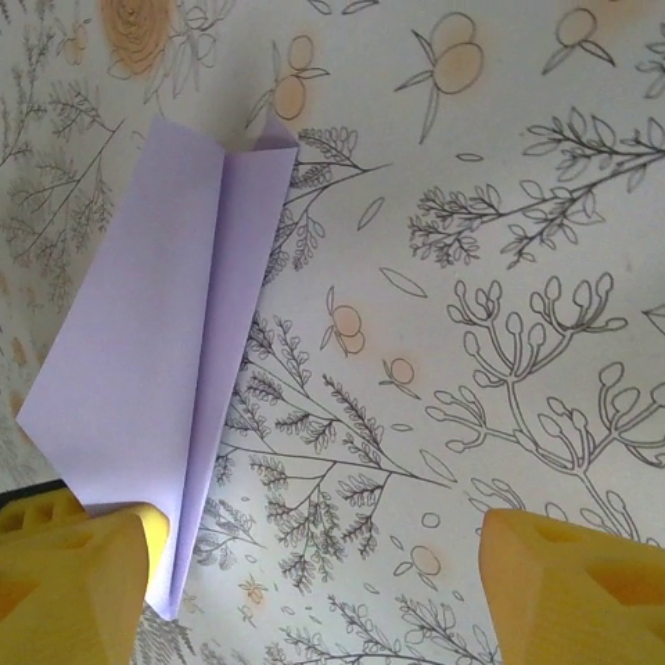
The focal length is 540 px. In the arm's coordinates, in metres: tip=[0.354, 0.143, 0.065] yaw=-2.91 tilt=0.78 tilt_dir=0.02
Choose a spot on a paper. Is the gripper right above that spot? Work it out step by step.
Paper: at (126, 421)
Going straight down, the gripper lands at: (466, 432)
Error right in the picture ≈ -0.094 m
Error up in the picture ≈ -0.013 m, after correcting for the viewing angle (in raw pixels, the point is above the landing spot)
Picture right, in the arm's axes = (cos(yaw), sin(yaw)) = (cos(-2.91), sin(-2.91)) = (-0.973, -0.230)
Picture up, in the arm's axes = (-sin(yaw), cos(yaw)) = (0.230, -0.973)
Move = error right * picture right + error up * picture up = -0.094 * (-0.973, -0.230) + (-0.013) * (0.230, -0.973) = (0.088, 0.034) m
Goal = tip + move = (0.354, 0.143) + (0.088, 0.034) = (0.442, 0.177) m
Distance to move = sqrt(0.088^2 + 0.034^2) = 0.094 m
Lined up (within 0.02 m)? 0.094 >= 0.02, so no
